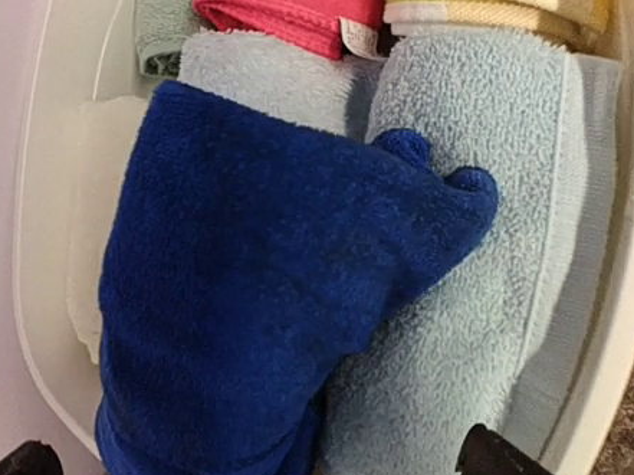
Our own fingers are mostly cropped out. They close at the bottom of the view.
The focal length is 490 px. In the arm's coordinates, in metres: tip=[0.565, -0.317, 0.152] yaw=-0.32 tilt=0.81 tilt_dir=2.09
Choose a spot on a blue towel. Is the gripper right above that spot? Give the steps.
Blue towel: at (496, 98)
Spot straight below the gripper: (377, 401)
Error right in the picture ≈ 0.038 m
Error up in the picture ≈ 0.084 m
Picture right, in the arm's axes = (cos(yaw), sin(yaw)) = (cos(-0.32), sin(-0.32)) = (0.949, -0.315)
Picture up, in the arm's axes = (-sin(yaw), cos(yaw)) = (0.315, 0.949)
Move = error right × picture right + error up × picture up = 0.038 × (0.949, -0.315) + 0.084 × (0.315, 0.949) = (0.063, 0.068) m
New position = tip + move = (0.565, -0.317) + (0.063, 0.068) = (0.628, -0.249) m
Distance to move = √(0.063² + 0.068²) = 0.093 m
Lined up (within 0.02 m)? 0.093 ≥ 0.02, so no
